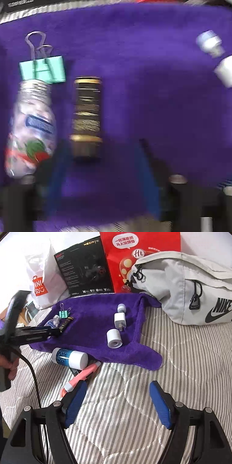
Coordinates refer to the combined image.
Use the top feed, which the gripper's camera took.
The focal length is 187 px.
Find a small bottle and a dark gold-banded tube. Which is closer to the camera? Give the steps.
Small bottle: at (32, 128), depth ≈ 12.8 cm
Dark gold-banded tube: at (86, 117), depth ≈ 15.7 cm
Depths: 12.8 < 15.7
Closer: small bottle
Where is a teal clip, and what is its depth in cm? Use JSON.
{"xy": [42, 70], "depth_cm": 17.4}
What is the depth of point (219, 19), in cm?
21.6
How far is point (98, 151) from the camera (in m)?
0.15
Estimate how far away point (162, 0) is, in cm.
26.6
